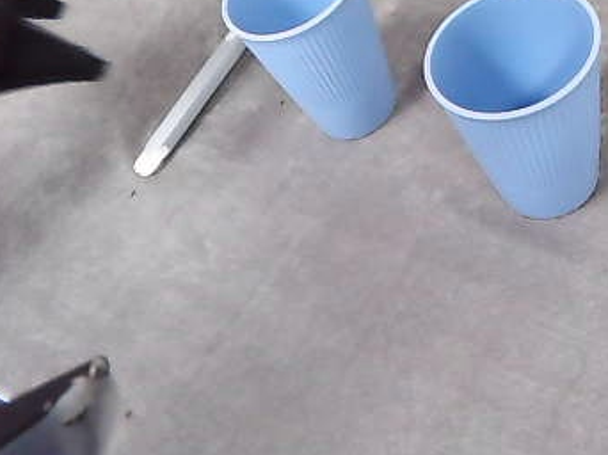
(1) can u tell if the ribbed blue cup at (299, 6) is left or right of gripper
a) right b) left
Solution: b
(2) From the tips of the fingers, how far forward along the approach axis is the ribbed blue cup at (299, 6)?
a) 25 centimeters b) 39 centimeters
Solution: b
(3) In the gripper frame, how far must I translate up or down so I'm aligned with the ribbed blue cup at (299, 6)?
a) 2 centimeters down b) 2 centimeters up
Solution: b
